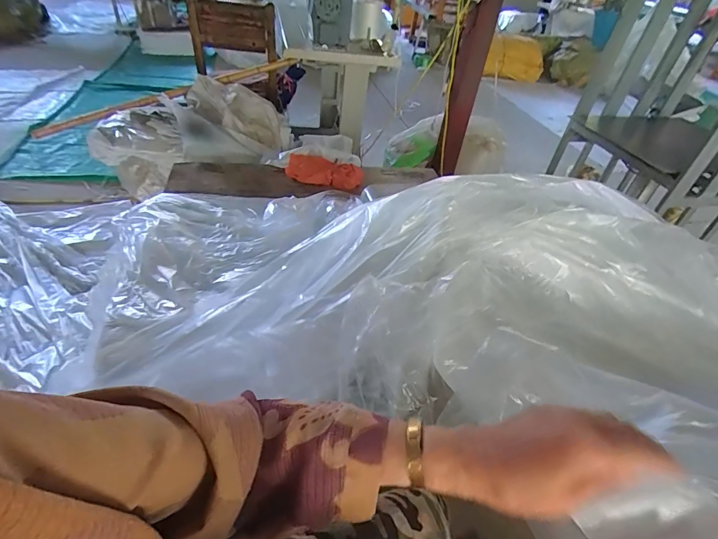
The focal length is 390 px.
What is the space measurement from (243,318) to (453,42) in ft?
5.54

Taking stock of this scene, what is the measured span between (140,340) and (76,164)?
2.14 metres

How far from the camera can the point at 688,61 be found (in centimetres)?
191.6

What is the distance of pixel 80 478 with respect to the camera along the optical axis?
220 mm

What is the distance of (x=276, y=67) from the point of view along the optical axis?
202.1 centimetres

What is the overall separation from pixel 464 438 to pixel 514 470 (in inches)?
1.52

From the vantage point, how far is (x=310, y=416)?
12.96 inches

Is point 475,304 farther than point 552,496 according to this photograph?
Yes

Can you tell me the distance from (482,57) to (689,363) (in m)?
1.79

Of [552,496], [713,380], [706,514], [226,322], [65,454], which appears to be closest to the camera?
[65,454]

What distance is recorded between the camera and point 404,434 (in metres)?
0.31

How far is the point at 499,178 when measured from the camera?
22.92 inches

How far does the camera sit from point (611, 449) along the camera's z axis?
0.855 feet

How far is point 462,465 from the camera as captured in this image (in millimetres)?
283

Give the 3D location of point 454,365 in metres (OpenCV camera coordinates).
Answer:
(0.123, 0.123, 0.499)

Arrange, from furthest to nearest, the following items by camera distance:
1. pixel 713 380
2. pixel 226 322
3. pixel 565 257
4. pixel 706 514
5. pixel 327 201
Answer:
pixel 327 201 > pixel 226 322 > pixel 565 257 > pixel 713 380 > pixel 706 514

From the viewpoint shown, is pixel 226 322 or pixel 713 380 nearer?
pixel 713 380

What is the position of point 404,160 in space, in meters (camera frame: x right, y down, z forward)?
(0.254, -0.615, 2.190)

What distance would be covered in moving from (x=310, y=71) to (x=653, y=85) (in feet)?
6.13

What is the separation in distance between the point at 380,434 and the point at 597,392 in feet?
0.80

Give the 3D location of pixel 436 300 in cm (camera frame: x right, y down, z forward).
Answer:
(9.9, 4.0, 49.7)

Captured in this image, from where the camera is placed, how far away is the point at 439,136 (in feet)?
6.74

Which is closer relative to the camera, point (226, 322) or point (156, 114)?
point (226, 322)
